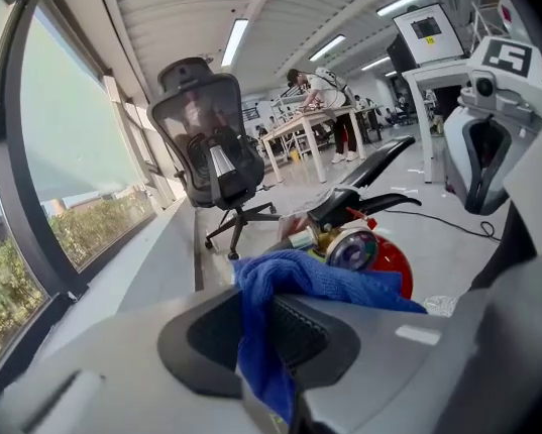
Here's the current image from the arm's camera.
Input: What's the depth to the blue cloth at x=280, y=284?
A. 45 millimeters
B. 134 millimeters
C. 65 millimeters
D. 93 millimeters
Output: D
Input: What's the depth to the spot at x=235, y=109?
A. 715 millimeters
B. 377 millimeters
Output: A
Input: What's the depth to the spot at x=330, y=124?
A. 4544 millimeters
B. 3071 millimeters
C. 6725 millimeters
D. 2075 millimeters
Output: D
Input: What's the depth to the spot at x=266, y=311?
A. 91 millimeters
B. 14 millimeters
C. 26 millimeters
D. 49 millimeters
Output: A
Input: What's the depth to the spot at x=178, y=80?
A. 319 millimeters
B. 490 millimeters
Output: B
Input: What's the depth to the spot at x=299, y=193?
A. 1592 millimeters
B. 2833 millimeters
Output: A
